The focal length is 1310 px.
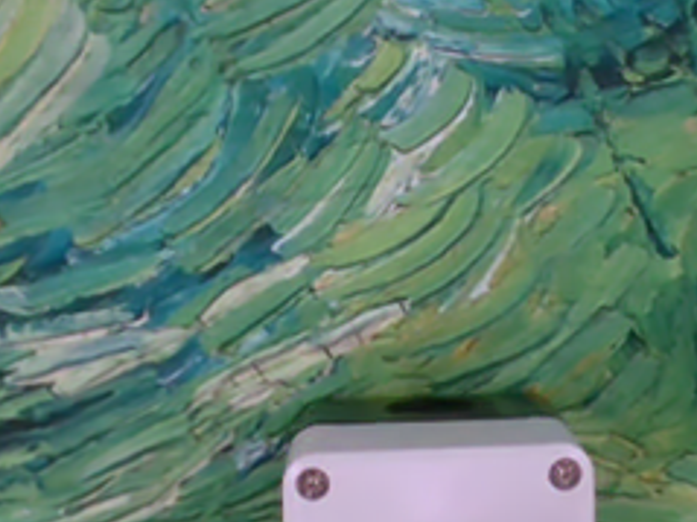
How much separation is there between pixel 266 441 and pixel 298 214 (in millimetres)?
65

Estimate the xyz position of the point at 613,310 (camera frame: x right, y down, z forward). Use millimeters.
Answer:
(75, 14, 366)

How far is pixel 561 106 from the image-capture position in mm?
362

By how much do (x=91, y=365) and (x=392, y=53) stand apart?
0.392 feet

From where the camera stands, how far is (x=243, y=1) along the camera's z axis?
0.360 meters

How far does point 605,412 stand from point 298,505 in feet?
0.349

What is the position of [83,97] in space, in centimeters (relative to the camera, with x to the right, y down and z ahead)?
(-7.1, -4.4, 36.3)

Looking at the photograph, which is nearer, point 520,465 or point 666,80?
point 520,465

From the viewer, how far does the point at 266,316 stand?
368mm

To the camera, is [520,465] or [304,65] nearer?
[520,465]

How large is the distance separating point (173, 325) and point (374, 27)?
3.89 inches

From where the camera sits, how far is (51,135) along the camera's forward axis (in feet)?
1.197

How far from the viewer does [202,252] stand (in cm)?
36.7

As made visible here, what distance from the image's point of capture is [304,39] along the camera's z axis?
361 mm

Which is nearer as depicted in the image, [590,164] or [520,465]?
[520,465]

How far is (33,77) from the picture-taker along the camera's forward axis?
36.4 cm

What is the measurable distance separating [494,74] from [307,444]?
11.6 cm

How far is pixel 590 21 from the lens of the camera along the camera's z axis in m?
0.359

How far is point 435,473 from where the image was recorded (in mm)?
304

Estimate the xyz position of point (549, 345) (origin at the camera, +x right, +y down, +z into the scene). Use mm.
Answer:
(57, 24, 368)

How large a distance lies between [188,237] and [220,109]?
0.036 metres
